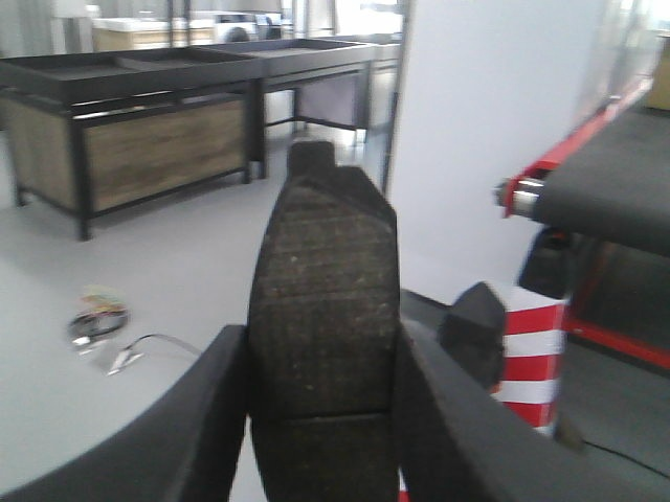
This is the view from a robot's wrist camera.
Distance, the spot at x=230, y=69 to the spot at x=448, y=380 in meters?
roughly 2.84 metres
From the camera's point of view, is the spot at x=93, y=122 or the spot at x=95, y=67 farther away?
the spot at x=95, y=67
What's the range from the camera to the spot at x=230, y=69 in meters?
roughly 2.74 metres
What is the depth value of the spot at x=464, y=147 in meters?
roughly 1.61 metres
